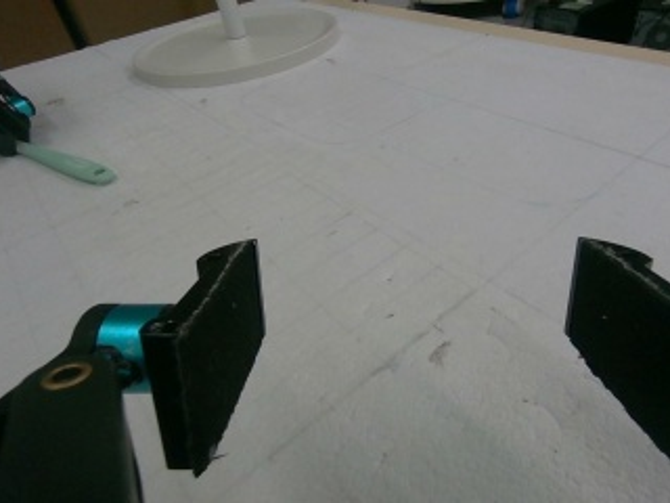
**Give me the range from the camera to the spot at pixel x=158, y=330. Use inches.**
Close to 3 in.

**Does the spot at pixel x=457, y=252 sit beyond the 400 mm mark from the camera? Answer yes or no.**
no

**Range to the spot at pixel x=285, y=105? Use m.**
0.35 m from the camera.

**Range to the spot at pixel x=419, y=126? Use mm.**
Its depth is about 286 mm.

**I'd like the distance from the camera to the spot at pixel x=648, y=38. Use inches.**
About 53 in from the camera.

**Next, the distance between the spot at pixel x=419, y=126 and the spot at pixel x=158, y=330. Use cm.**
Somewhere around 25 cm.

